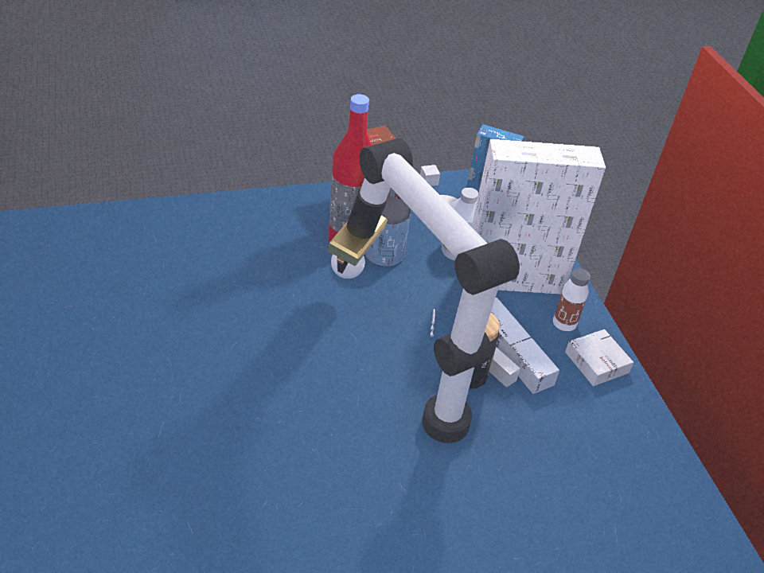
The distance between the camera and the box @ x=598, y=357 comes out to 4.7 feet.
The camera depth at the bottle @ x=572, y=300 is 4.7 feet.
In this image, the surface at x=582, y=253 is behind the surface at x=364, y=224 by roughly 5.5 feet.
